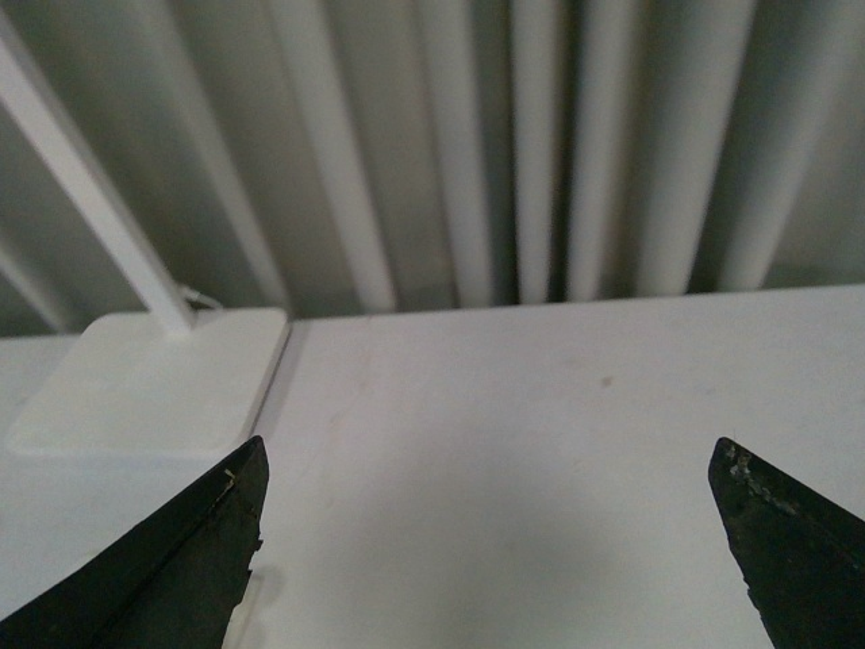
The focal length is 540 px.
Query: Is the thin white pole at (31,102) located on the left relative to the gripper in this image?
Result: yes
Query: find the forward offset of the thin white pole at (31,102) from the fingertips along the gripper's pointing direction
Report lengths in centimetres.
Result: 29.5 centimetres
